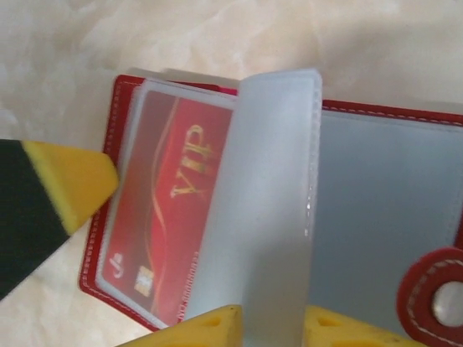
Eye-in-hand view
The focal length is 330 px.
(1) Would pushing the red VIP credit card at column 163, row 209 toward the gripper mean moving it rightward in the camera's view?
Solution: yes
(2) If the image were flipped left-to-right, on which side of the grey inner pocket leaf at column 268, row 202 would the red VIP credit card at column 163, row 209 be, left or right?
Solution: right
